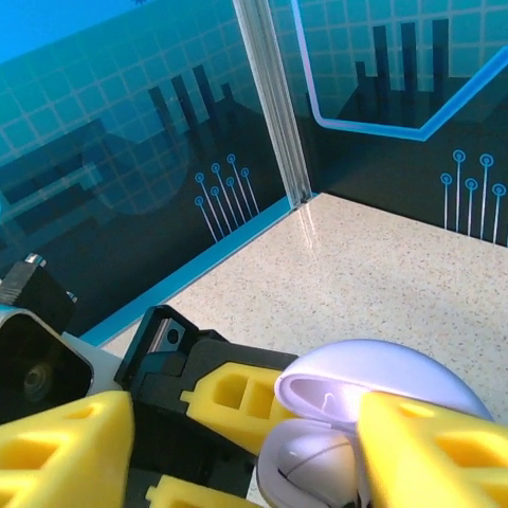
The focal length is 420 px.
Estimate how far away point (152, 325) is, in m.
0.155
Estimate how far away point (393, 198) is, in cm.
69.8
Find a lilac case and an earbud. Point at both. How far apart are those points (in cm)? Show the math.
Lilac case: at (321, 386), depth ≈ 9.5 cm
Earbud: at (316, 463), depth ≈ 9.1 cm
Difference across the image ≈ 1.6 cm
Depth difference = 9.5 − 9.1 = 0.4 cm
Distance = √(difference across the image² + depth difference²) = √(1.6² + 0.4²) = 1.6 cm
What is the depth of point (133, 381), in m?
0.141
